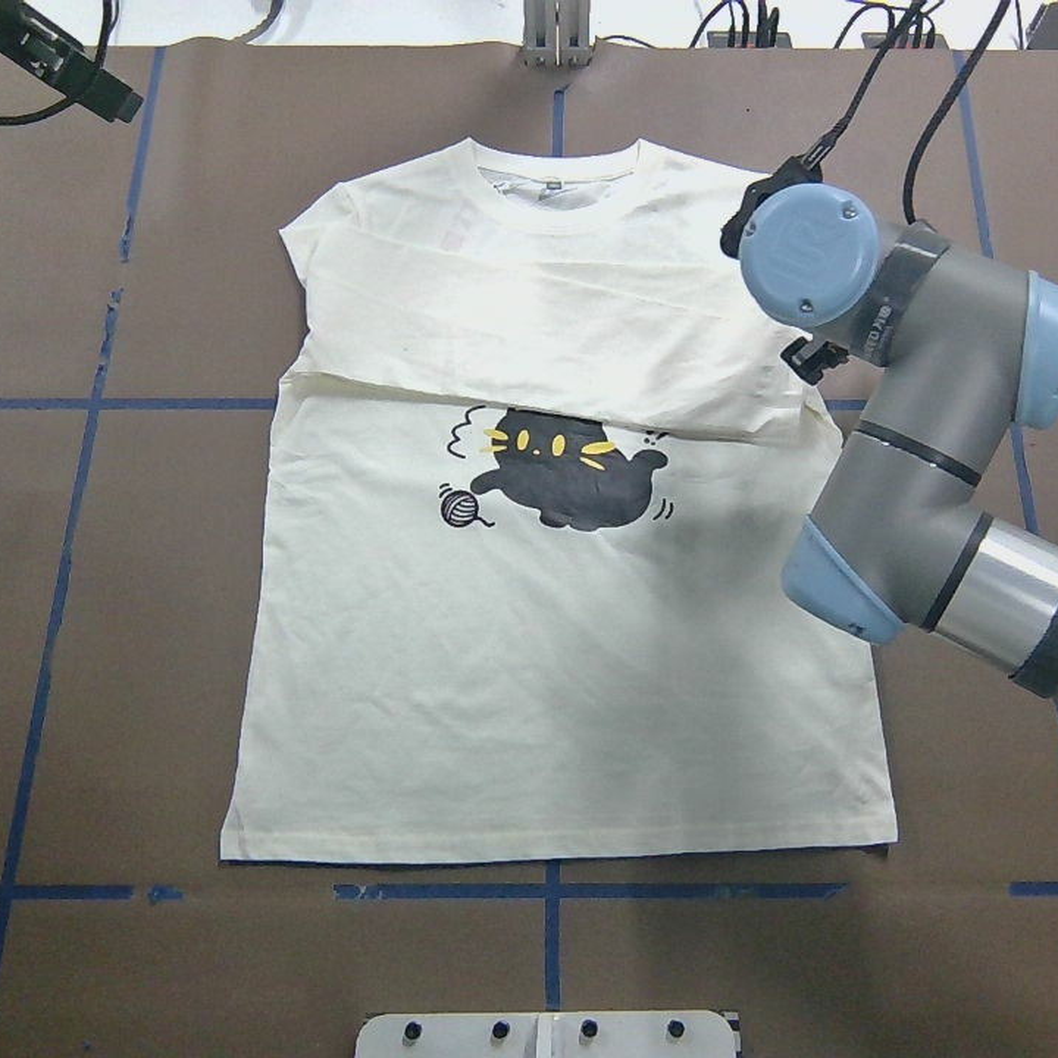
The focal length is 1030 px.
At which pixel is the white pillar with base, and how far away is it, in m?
(548, 1033), 0.699 m
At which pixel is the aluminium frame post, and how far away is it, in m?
(556, 33), 0.991 m
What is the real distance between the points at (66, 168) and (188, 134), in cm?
11.9
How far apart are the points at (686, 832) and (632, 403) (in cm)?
35.9
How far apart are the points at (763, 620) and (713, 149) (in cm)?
47.5
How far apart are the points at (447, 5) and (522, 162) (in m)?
0.356
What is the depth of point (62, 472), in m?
0.866
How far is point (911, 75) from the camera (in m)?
1.031
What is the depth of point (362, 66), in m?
1.028
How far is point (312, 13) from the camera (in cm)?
120.2
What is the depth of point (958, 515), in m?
0.560
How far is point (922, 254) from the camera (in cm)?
56.1
